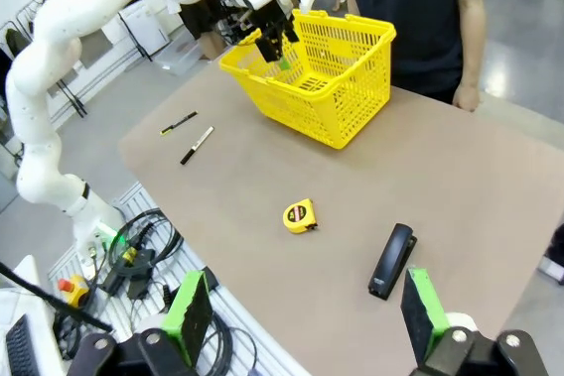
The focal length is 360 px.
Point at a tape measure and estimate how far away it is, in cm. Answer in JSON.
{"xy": [301, 216], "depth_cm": 66.5}
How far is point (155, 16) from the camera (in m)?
3.75
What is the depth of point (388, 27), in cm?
68.0
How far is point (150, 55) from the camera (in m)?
3.89
